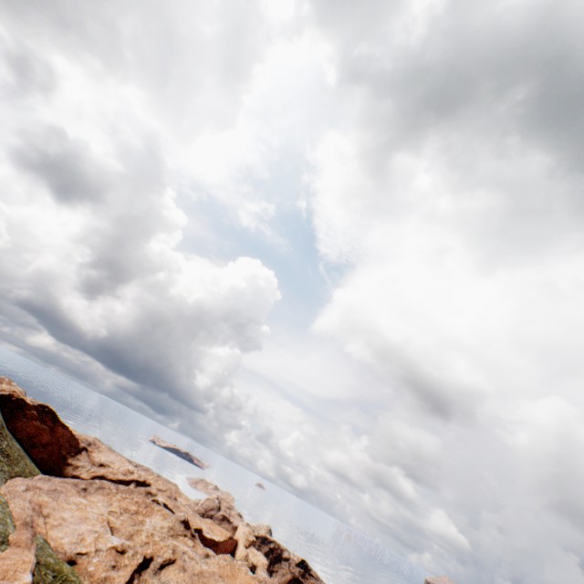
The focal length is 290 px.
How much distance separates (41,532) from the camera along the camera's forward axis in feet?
105

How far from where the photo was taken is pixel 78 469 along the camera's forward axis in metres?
60.5

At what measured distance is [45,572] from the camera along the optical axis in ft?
87.1

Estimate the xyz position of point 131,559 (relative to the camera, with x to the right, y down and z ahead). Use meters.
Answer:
(-19.26, 32.22, 35.12)

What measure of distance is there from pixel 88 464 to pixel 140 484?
13.5 meters

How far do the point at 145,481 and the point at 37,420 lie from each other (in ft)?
102

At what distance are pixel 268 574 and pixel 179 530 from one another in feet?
109

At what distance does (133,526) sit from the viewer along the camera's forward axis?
47.2m

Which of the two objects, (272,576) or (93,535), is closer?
(93,535)

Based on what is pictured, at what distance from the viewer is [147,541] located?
3925cm

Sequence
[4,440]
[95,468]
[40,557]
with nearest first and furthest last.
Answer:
[40,557], [4,440], [95,468]

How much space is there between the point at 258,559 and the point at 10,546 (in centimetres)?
6534

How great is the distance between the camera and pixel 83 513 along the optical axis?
39.7 m

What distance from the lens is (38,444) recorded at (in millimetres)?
54562

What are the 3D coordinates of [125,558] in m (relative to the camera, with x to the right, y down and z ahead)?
(-19.93, 31.94, 34.94)

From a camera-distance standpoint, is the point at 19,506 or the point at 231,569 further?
the point at 231,569

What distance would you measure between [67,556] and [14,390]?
36.9m

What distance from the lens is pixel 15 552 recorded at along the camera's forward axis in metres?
25.1

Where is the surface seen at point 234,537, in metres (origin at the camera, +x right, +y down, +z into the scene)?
(-14.56, 61.80, 73.38)

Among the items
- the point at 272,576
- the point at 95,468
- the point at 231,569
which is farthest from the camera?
the point at 272,576

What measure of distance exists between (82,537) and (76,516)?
4.42 meters

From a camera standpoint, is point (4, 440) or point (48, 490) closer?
point (48, 490)

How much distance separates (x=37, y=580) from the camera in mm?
25312
